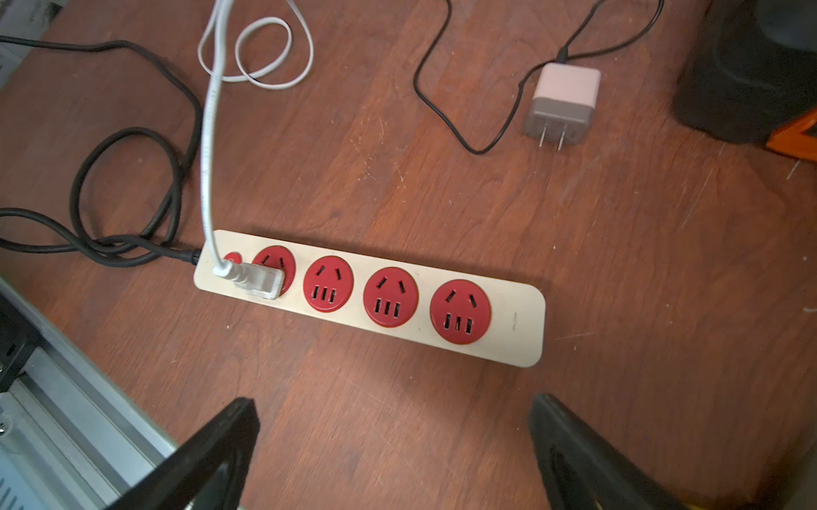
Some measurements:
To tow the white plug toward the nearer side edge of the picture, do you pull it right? no
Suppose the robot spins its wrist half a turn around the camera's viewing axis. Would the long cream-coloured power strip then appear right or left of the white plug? left
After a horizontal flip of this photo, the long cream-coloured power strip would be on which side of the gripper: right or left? left
